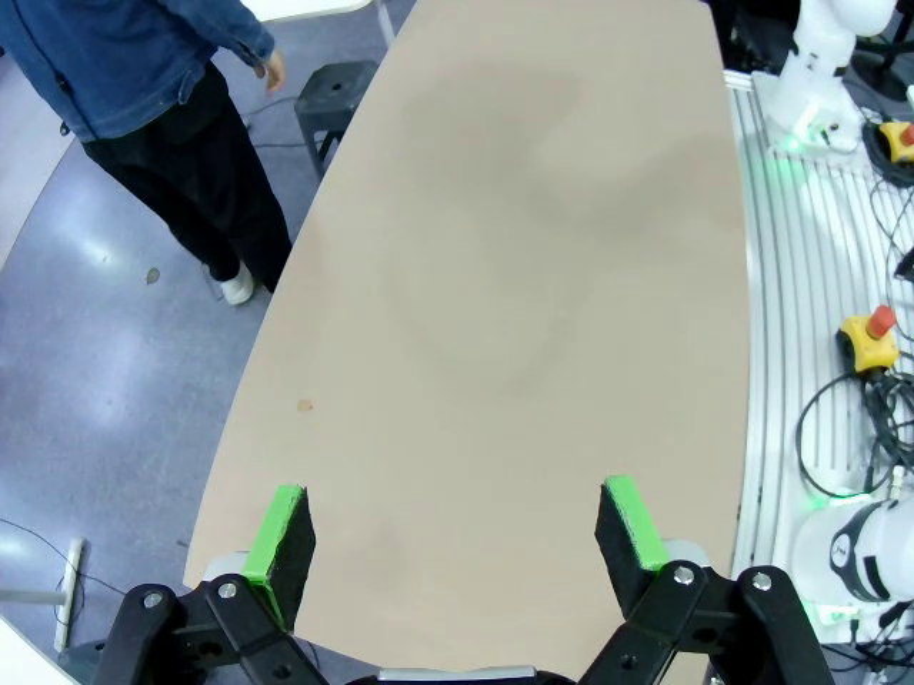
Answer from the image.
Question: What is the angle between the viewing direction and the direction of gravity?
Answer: 25°

